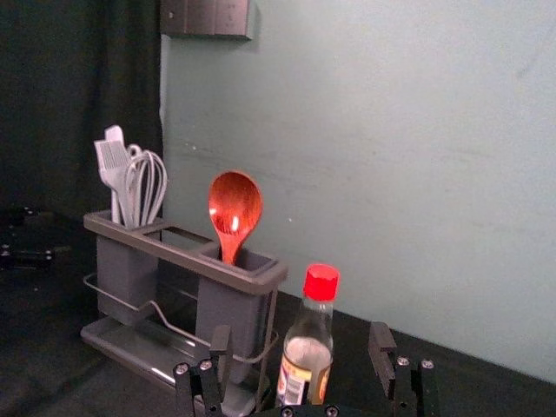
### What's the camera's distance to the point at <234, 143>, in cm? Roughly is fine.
Its depth is about 94 centimeters.

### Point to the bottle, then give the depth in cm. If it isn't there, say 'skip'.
<306, 352>, 31 centimeters

